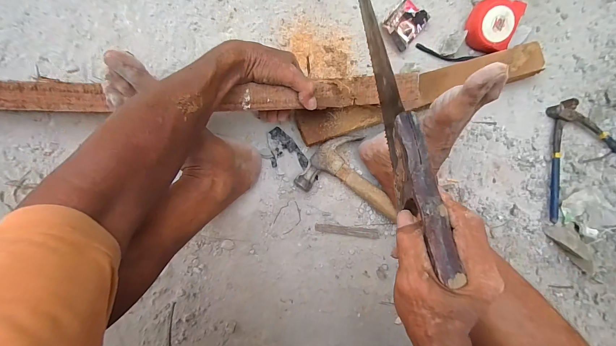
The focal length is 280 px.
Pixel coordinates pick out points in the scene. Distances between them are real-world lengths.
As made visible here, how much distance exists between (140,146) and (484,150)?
0.52 m

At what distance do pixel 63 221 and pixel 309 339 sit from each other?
0.40 m

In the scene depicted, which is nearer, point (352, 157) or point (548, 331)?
point (548, 331)

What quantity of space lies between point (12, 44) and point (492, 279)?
2.339ft

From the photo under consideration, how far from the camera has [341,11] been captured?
18.92 inches

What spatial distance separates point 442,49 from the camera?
486 millimetres

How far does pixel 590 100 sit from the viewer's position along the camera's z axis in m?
0.52

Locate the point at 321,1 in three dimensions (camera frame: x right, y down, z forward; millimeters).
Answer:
(23, -297, 479)

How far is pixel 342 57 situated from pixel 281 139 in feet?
0.58

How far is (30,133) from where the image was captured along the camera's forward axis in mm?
435

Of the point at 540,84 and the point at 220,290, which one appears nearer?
the point at 220,290

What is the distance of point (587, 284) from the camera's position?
19.87 inches

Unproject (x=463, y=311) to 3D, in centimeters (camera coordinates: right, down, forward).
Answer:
(10.9, 9.7, 19.4)

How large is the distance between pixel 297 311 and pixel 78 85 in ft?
1.48

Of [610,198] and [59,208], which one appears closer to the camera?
[59,208]

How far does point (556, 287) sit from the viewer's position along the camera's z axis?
50.1 cm

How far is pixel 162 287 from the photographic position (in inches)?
17.03

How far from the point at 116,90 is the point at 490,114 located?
58.0 cm

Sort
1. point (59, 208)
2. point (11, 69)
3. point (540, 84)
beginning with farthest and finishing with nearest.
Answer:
point (540, 84)
point (11, 69)
point (59, 208)

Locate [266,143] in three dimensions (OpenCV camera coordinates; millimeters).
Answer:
(-68, -48, 458)

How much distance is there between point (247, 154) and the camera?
41.0 centimetres

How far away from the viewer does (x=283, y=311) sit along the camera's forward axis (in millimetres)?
451

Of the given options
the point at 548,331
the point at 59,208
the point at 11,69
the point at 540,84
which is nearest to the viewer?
the point at 59,208
